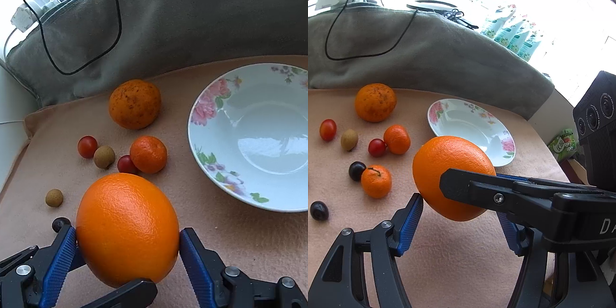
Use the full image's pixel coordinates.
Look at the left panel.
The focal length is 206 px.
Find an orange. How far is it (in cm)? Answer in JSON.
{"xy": [128, 229], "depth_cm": 9.8}
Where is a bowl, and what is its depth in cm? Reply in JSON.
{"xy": [204, 160], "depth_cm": 16.6}
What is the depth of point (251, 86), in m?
0.186
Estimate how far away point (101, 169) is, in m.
0.278
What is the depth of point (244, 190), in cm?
13.7
